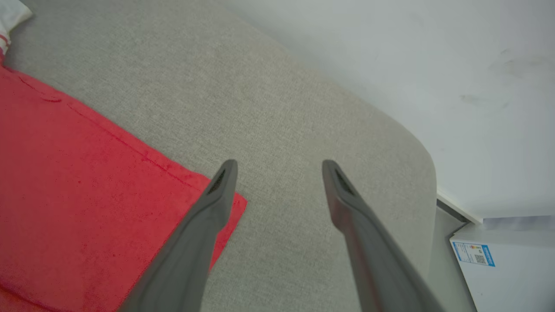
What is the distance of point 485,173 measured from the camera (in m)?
0.576

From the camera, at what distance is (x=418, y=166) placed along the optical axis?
35.3 cm

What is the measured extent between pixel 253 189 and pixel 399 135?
0.276 metres

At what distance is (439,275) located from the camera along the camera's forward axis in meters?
0.747

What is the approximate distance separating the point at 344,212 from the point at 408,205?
0.295 metres

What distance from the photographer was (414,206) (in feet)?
1.054

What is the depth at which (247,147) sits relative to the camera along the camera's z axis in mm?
246

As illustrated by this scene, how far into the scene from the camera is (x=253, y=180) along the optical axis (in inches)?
9.36

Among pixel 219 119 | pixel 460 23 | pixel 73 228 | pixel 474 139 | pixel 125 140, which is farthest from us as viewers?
pixel 474 139

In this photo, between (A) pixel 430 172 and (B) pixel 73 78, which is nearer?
(B) pixel 73 78

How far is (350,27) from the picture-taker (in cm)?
41.5

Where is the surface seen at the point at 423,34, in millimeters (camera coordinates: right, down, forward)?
(263, -218, 372)

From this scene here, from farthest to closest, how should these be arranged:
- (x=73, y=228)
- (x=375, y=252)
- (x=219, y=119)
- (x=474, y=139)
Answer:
(x=474, y=139) > (x=219, y=119) > (x=73, y=228) > (x=375, y=252)

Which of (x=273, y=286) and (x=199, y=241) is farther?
(x=273, y=286)

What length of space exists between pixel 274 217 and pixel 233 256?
5.8cm

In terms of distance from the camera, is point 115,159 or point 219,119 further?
point 219,119

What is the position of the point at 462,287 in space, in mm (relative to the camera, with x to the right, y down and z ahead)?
(682, 488, 759)

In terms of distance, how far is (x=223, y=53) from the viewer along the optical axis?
28.1 centimetres

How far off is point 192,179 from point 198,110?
0.263 ft

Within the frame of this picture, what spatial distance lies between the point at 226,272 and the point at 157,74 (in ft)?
0.738

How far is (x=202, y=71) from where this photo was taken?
0.848 feet

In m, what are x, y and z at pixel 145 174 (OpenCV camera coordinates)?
(-0.126, 0.018, 0.202)

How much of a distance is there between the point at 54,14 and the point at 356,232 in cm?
36.9
